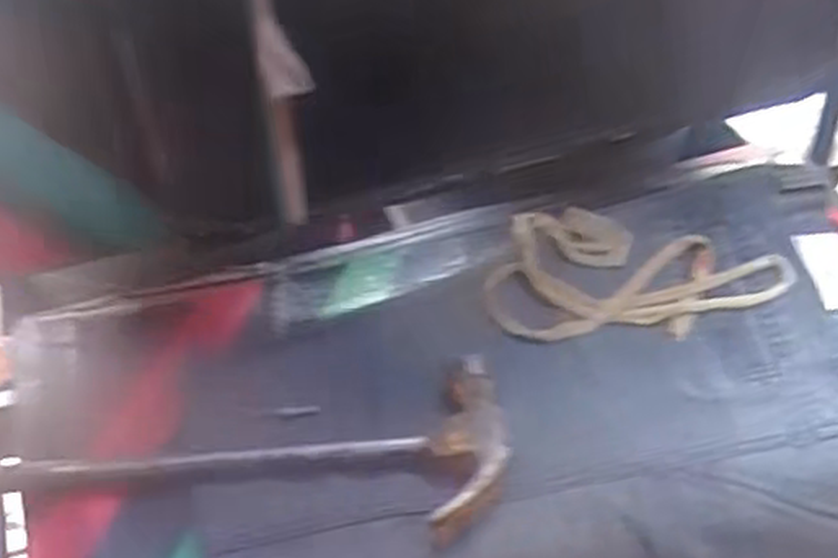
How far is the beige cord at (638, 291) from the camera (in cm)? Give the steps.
Edge pixels: (482, 283), (794, 273)
Real span: about 24.9 cm
Span in pixels = sqrt((794 - 482)^2 + (283 - 273)^2) = 312 px
Focal length: about 930 px
Depth = focal length * real span / span in pixels = 930 * 24.9 / 312 = 74.2 cm
